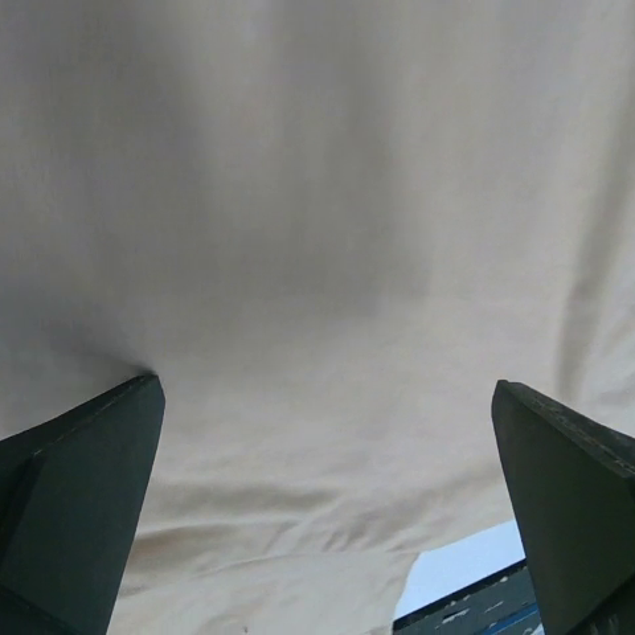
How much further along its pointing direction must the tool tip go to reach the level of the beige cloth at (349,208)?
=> 1.4 inches
